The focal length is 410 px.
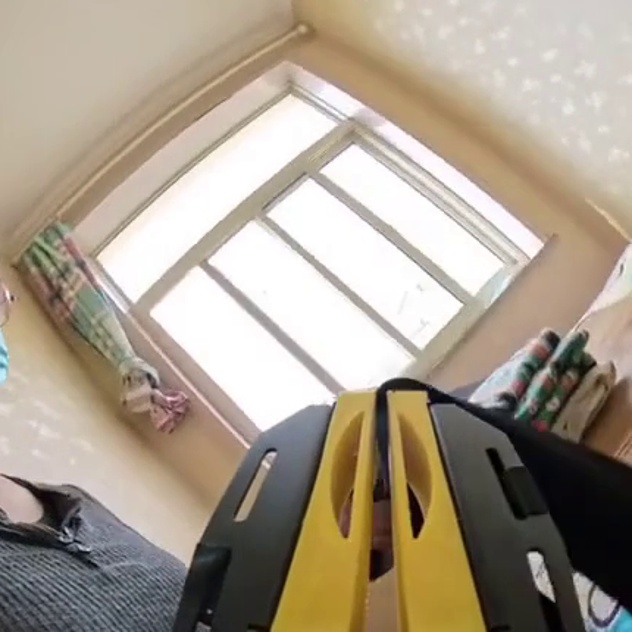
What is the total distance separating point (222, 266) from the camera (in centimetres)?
268.3

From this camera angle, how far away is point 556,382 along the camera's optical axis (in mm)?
765

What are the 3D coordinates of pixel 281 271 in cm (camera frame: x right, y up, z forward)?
(-21.8, 28.3, 261.1)

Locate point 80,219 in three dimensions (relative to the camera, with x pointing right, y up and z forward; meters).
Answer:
(-1.617, 0.710, 2.628)

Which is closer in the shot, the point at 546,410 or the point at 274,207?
the point at 546,410

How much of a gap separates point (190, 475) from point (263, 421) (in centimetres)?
51.7

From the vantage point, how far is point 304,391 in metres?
2.35

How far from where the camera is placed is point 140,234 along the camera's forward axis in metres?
2.85

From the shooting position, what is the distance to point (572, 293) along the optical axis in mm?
2026

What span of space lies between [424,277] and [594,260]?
3.396 feet

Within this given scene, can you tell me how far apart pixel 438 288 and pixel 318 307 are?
73.9 cm

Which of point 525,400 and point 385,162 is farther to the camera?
point 385,162

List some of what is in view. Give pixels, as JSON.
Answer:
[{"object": "window", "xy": [316, 252]}]

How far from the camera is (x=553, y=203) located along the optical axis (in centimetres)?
222.4

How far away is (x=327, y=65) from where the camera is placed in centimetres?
277.6

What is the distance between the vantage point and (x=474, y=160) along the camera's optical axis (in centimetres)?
240.1

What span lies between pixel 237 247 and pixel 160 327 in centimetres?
70.0
